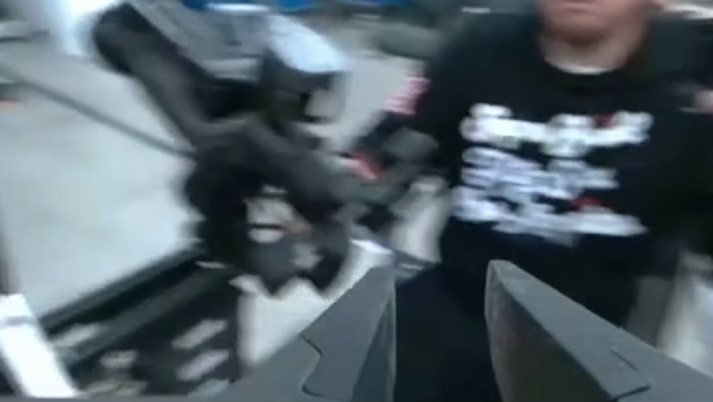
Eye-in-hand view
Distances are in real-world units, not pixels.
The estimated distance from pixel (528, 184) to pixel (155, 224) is 1.721 m.
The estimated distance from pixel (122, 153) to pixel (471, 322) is 2.268 m.
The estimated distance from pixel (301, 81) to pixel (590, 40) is 0.315 m.
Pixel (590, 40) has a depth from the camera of 0.562 m.
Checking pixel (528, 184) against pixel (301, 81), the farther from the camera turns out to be pixel (528, 184).
